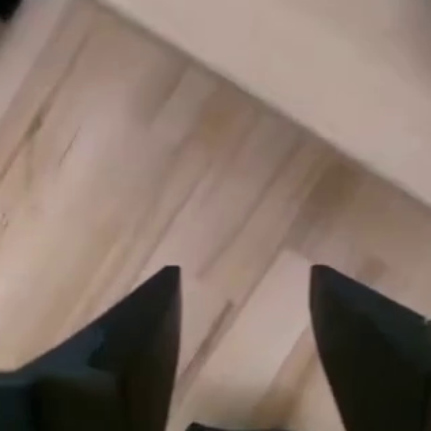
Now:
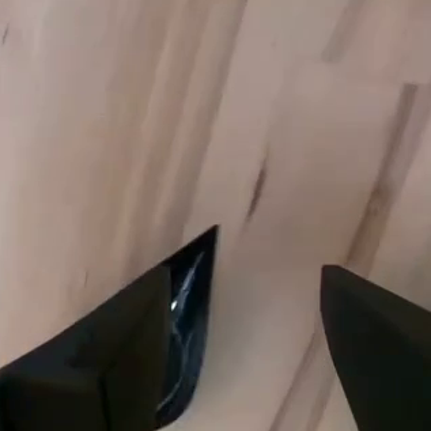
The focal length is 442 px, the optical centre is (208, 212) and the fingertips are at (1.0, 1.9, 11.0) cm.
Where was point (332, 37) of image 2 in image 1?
[201, 267]
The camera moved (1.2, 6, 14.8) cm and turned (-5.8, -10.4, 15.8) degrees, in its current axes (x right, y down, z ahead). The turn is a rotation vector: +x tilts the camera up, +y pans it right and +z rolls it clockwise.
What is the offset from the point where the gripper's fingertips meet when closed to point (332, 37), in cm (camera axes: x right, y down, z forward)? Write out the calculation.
In image 1: (201, 267)
Lens distortion: small
Corrected for the turn = (201, 267) rotated by (5.8, 10.4, -15.8) degrees = (290, 212)
Parallax in y = 212 - 37 = 175 px
Pixels from centre = 212 - 212 = 0 px
Depth = (focal length * move down - pixels from centre * move ahead) / parallax = (442 * 6 - 0 * 14.8) / 175 = (2652 - 0) / 175 = 2652 / 175 = 15.2 cm
Right of the camera = (x - centre x) * depth / focal length = (332 - 208) * 15.2 / 442 = 4.3 cm
Down from the camera = (y - centre y) * depth / focal length = (37 - 212) * 15.2 / 442 = -6.0 cm
Offset = (right, down, depth) - fingertips = (4.3, -6.0, 15.2) - (1.0, 1.9, 11.0) = (3.3, -7.9, 4.2) cm
Would the fingertips close on that exact spot? no
